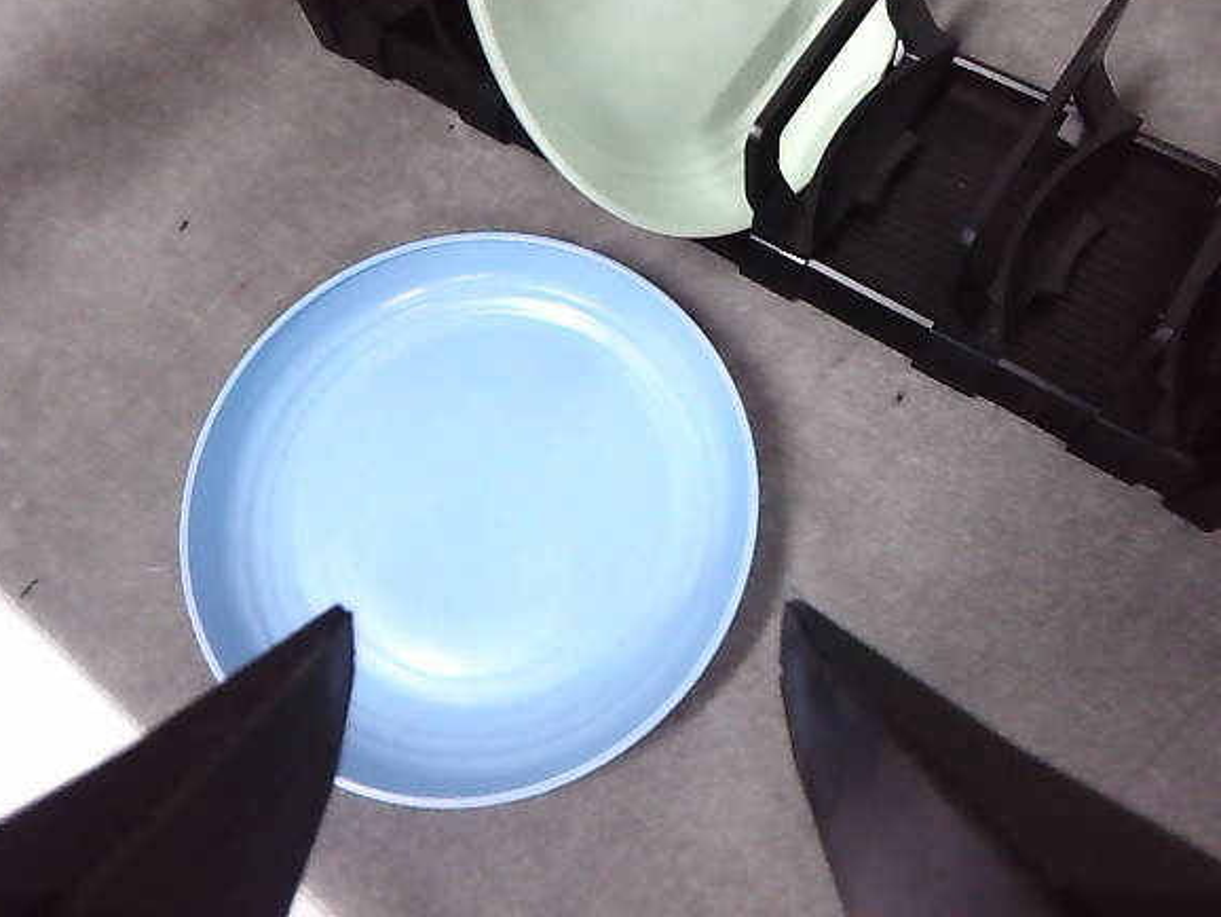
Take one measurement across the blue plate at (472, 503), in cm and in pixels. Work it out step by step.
Physical size ≈ 19.8 cm
Edges: (264, 330), (684, 701)
Size in the image = sqrt((684 - 264)^2 + (701 - 330)^2) = 560 px
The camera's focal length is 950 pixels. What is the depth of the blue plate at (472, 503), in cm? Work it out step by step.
Depth = focal length * physical size / size in the image = 950 * 19.8 / 560 = 33.6 cm
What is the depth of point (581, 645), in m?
0.318
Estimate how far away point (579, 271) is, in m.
0.347
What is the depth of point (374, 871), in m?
0.309
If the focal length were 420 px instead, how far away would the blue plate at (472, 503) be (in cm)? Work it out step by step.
Depth = focal length * physical size / size in the image = 420 * 19.8 / 560 = 14.8 cm
